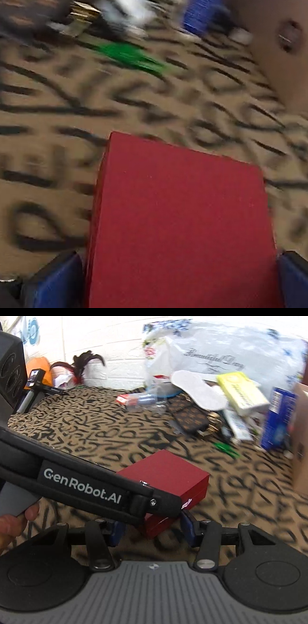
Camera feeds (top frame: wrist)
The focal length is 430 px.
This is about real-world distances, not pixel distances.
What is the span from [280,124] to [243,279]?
0.185m

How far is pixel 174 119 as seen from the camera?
0.250 meters

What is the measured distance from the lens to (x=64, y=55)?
0.257 m

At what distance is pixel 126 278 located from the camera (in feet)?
0.385

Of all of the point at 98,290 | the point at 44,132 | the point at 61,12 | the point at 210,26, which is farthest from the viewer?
the point at 210,26

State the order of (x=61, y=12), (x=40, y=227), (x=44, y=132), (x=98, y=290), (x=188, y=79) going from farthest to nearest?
(x=188, y=79) > (x=61, y=12) > (x=44, y=132) > (x=40, y=227) > (x=98, y=290)

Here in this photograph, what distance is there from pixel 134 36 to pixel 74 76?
0.073 m

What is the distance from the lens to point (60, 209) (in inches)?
7.12

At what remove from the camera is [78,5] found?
260 millimetres

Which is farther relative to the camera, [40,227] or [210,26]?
[210,26]

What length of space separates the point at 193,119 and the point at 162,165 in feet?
0.373

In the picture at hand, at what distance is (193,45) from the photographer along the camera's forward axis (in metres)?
0.323

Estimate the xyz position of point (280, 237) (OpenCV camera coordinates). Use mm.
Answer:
(65, 43, 211)

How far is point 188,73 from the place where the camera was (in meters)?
0.292

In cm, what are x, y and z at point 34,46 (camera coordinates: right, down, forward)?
(-7.5, -6.7, 25.5)

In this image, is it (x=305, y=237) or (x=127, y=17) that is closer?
(x=305, y=237)

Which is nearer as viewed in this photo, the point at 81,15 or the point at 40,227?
the point at 40,227

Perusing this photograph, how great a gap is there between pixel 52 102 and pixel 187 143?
0.256 ft

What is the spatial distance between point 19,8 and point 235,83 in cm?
16.1

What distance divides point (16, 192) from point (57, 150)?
33mm

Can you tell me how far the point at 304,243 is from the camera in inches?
8.44

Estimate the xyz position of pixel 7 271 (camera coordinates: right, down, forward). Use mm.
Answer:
(-56, 44, 151)

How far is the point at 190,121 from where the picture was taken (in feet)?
0.834
